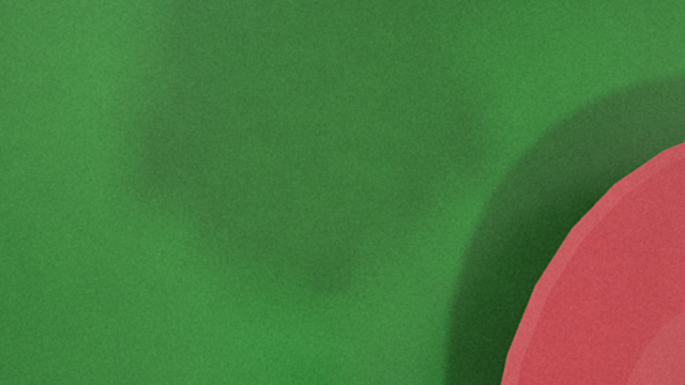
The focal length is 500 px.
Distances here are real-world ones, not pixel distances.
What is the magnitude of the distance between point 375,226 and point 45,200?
0.08m

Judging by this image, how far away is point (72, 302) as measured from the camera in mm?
112

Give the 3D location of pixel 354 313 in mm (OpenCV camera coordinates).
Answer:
(3, 29, 118)

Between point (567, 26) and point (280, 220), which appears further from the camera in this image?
point (567, 26)

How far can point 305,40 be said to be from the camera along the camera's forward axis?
13.4cm

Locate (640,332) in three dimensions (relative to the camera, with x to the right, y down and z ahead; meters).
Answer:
(0.070, 0.033, 0.117)

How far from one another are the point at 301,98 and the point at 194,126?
0.03 meters

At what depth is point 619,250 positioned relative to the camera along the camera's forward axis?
0.11 m

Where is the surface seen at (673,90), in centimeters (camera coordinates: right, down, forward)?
(9.3, -2.9, 14.1)

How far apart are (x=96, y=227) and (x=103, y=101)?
0.03 metres

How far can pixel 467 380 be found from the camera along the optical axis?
0.382ft

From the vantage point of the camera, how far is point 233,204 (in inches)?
4.77

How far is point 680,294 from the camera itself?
0.12 m

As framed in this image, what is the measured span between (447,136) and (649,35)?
0.07 meters

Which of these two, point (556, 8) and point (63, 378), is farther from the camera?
point (556, 8)

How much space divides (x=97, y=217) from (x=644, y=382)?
133mm

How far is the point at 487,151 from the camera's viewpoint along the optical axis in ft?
0.43

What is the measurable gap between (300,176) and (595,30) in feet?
0.31

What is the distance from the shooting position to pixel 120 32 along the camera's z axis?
0.13 meters

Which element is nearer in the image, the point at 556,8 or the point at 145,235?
the point at 145,235

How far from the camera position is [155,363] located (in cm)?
11.1
